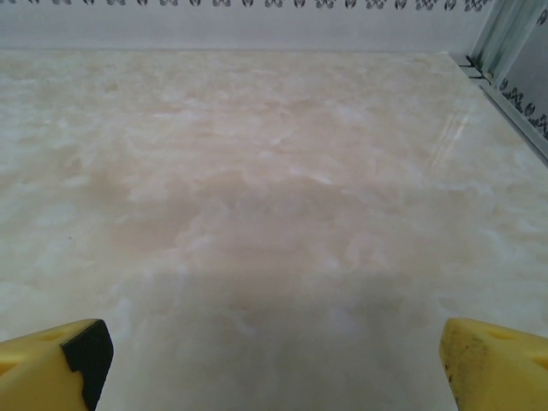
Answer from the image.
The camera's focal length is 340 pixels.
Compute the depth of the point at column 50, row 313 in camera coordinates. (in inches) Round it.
7 inches
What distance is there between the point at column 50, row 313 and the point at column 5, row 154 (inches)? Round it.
6 inches
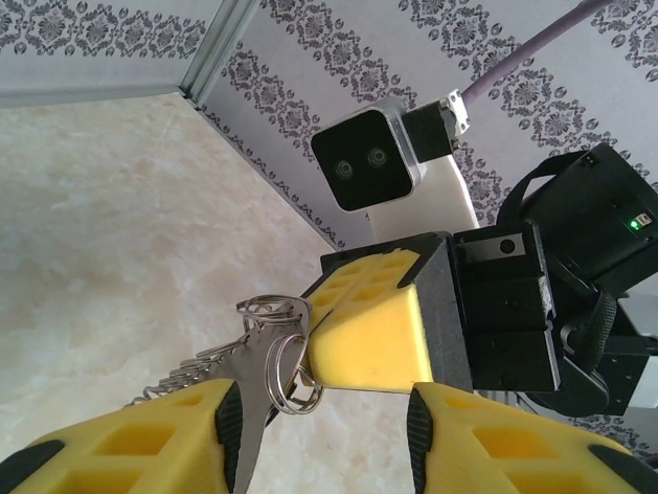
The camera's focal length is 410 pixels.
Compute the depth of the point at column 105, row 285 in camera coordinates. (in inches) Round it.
15 inches
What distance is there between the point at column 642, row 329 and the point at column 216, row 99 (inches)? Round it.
28 inches
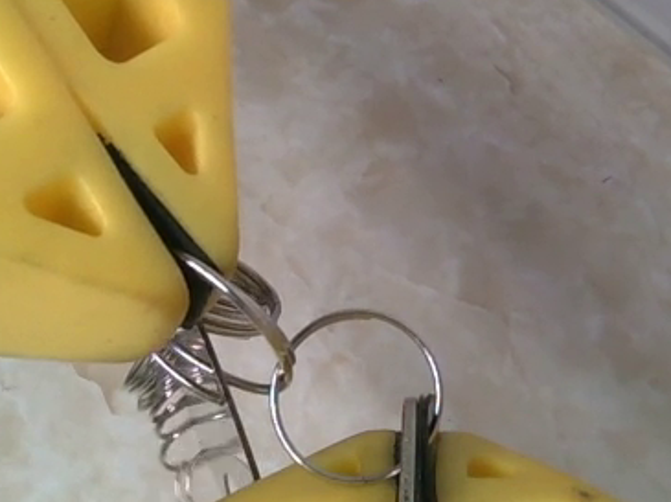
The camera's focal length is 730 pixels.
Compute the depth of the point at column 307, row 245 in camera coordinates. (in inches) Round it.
16 inches
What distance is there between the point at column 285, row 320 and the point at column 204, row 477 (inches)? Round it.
3 inches
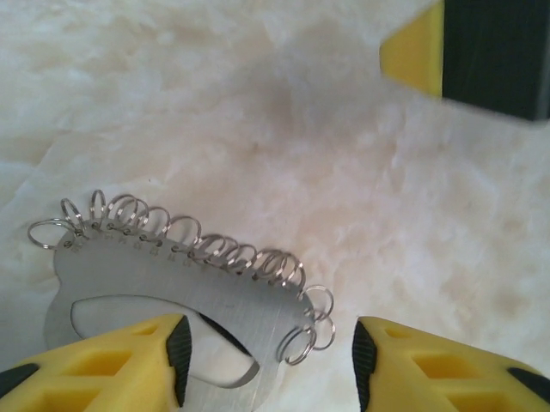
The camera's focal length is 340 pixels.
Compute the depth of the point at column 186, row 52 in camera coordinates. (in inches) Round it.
11 inches
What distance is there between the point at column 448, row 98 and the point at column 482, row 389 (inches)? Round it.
4 inches
